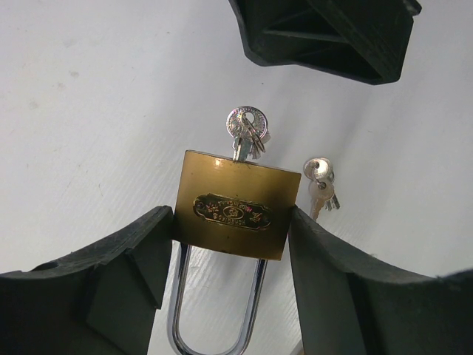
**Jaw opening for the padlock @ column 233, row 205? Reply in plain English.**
A gripper closing on the padlock @ column 233, row 205 needs an opening of about 5.4 centimetres.

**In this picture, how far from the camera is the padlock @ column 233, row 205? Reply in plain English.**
The padlock @ column 233, row 205 lies at roughly 13.5 centimetres from the camera.

